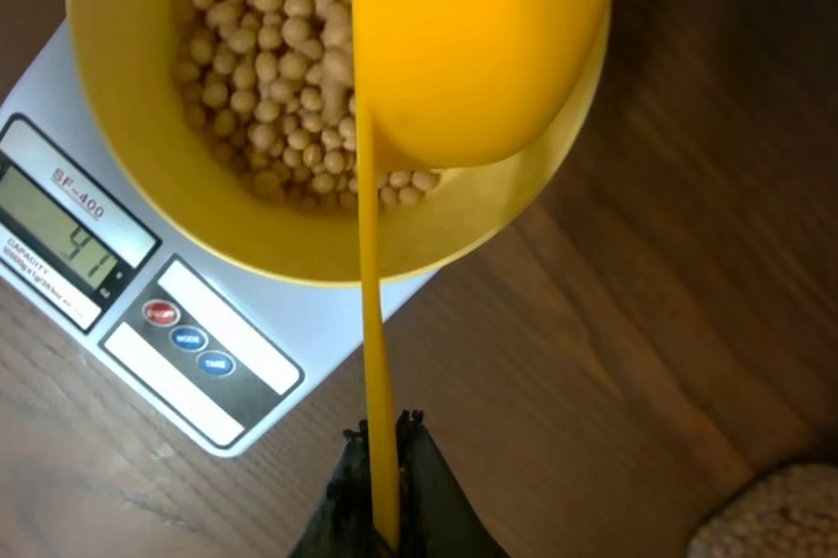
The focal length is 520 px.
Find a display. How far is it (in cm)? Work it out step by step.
Pixel: (29, 206)
Edges: (0, 180), (106, 274)
Size in the image = sqrt((106 - 0)^2 + (274 - 180)^2) = 142 px
Actual size ≈ 5.1 cm
Distance = focal length * actual size / size in the image = 520 * 5.1 / 142 = 18.7 cm
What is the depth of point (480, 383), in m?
0.221
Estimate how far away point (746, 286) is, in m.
0.207
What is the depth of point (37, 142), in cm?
18.3
